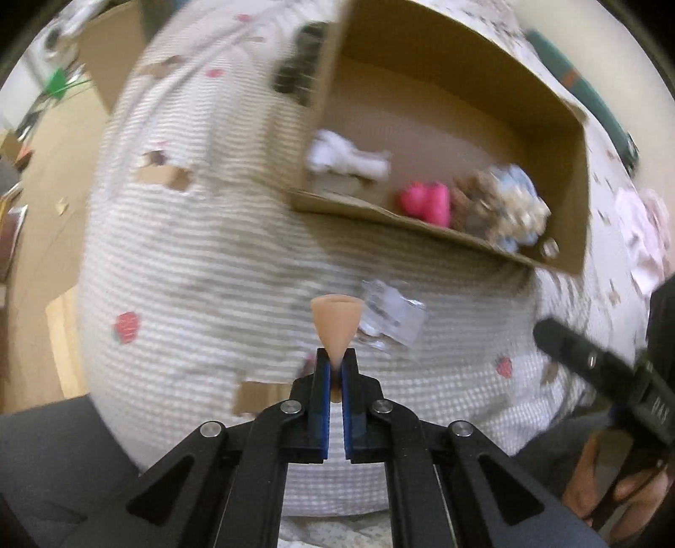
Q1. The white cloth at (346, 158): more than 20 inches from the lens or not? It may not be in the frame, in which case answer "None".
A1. No

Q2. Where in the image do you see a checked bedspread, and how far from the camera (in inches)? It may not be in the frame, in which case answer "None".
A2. (202, 295), 6.6 inches

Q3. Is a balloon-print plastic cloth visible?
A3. No

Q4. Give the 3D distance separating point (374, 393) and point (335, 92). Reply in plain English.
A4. approx 9.8 inches

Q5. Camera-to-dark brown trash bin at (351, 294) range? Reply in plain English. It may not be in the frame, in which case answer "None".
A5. None

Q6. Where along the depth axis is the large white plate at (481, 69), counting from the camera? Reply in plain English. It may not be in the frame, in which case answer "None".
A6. None

